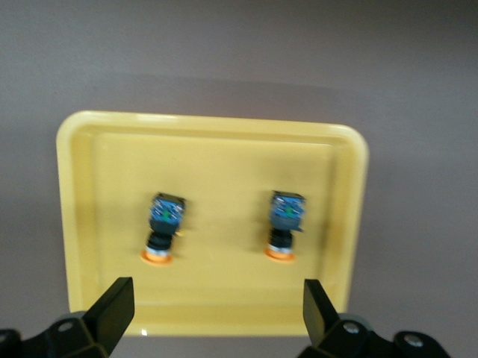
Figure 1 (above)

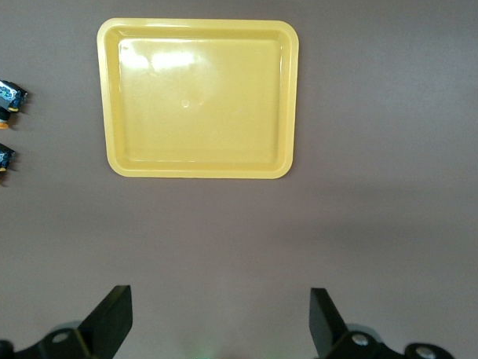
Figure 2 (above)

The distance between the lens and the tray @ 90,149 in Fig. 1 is 324 millimeters.
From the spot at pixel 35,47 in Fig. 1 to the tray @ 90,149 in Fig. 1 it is 118 millimeters.
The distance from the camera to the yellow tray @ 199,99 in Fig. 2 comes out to 553 millimeters.
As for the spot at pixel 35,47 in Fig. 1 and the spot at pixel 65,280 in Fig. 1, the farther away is the spot at pixel 65,280 in Fig. 1.
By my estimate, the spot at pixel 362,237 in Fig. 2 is 606 millimeters from the camera.
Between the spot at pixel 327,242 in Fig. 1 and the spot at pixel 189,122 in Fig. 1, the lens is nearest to the spot at pixel 189,122 in Fig. 1.
